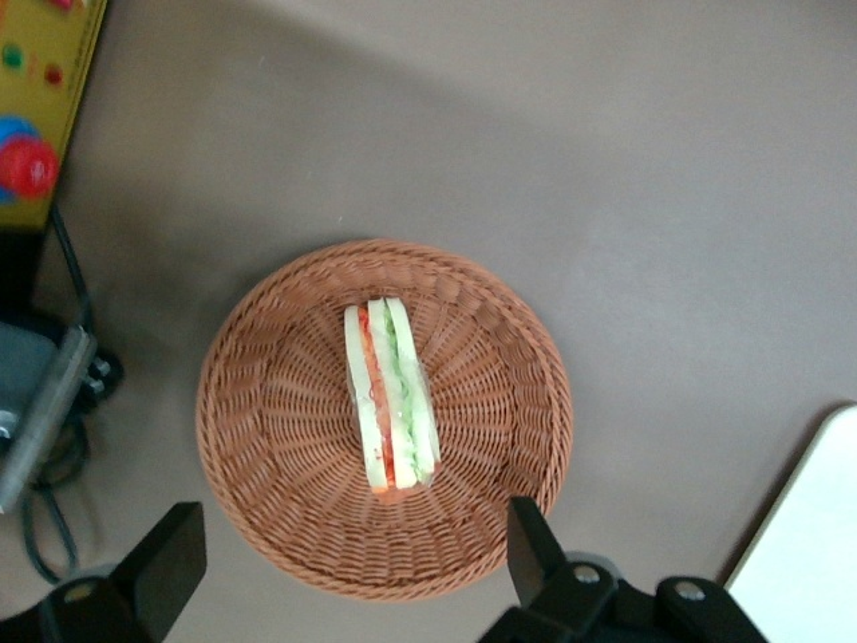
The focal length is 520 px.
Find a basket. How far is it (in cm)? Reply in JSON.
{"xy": [267, 442], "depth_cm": 44.7}
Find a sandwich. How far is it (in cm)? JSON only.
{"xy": [387, 397], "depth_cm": 35.5}
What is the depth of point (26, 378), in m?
0.384
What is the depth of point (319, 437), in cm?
44.2
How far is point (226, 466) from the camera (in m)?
0.416
